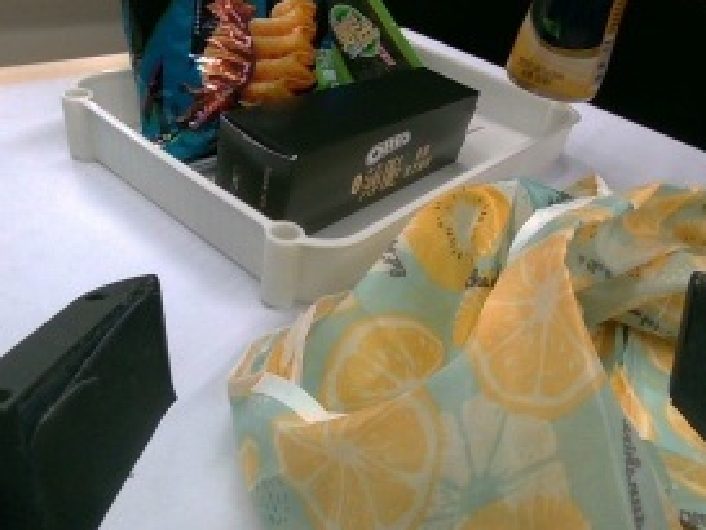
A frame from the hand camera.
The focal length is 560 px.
which one is more distant the spot at (x=278, y=440) or the spot at (x=650, y=391)
Answer:
The spot at (x=650, y=391)
Check which of the spot at (x=125, y=339) and the spot at (x=337, y=448) is farther from the camera.
Answer:
The spot at (x=337, y=448)
In this picture, how far from the camera is the spot at (x=151, y=68)? (Unit: centimeters)
Answer:
Roughly 30.6 centimeters
what is distance of the spot at (x=614, y=29) to the camera
(Unit: centimeters)
Answer:
Roughly 33.4 centimeters
